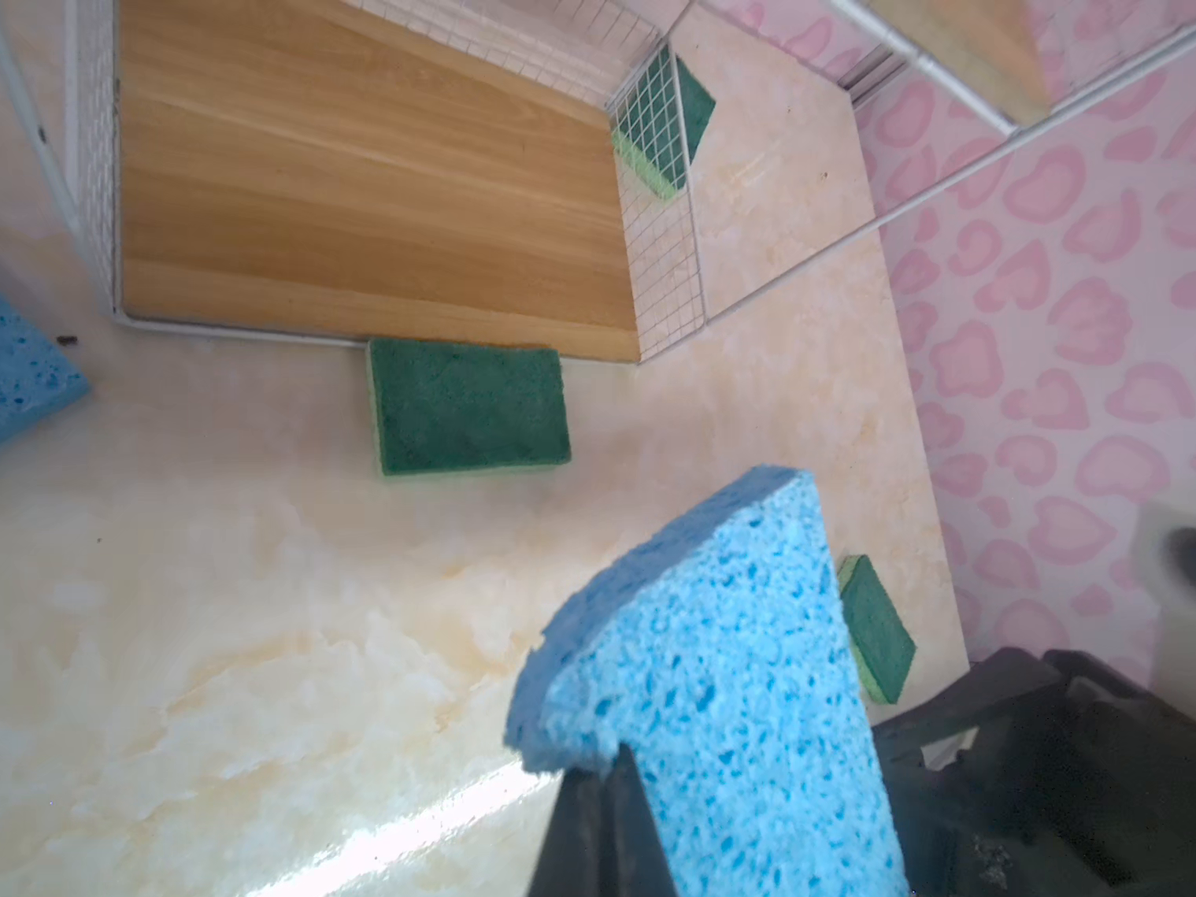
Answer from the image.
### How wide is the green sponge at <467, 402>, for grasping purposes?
68 millimetres

